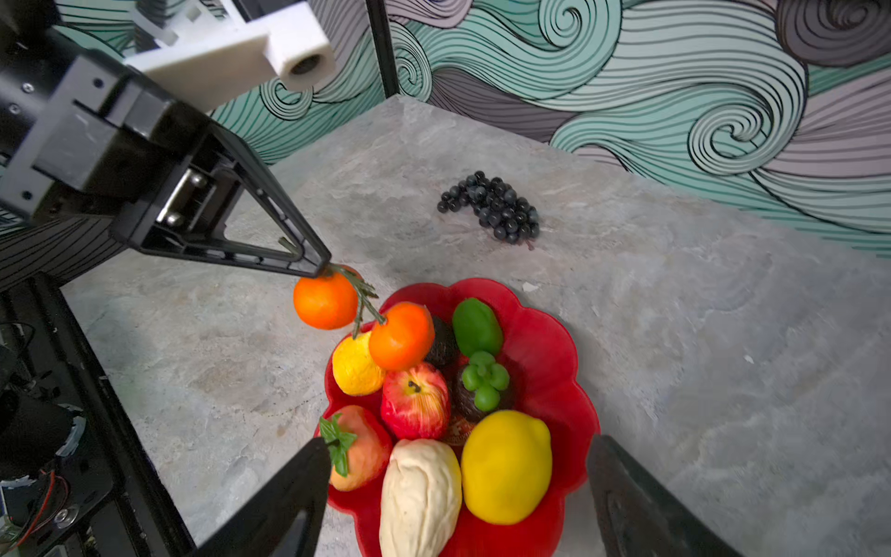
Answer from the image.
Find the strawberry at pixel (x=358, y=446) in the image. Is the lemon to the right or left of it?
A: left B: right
B
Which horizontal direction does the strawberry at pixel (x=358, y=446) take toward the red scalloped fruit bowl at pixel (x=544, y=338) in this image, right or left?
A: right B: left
A
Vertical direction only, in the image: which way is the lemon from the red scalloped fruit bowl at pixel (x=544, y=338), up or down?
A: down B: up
A
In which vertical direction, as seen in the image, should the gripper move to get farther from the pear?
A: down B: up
B
